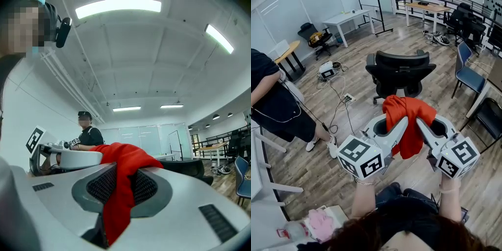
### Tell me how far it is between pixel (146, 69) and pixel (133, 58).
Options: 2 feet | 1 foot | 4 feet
2 feet

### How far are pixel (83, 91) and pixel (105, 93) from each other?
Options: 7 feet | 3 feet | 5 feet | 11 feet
3 feet

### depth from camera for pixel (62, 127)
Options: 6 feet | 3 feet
6 feet

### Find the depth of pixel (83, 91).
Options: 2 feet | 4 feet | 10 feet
10 feet

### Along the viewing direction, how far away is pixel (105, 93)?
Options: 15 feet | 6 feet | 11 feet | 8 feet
11 feet

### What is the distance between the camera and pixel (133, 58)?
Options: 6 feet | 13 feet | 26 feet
6 feet

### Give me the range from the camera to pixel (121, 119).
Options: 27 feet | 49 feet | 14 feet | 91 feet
14 feet

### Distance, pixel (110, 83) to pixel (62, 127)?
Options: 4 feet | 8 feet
8 feet

